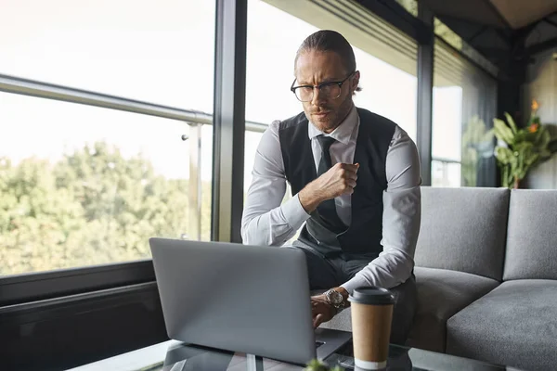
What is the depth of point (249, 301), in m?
1.020
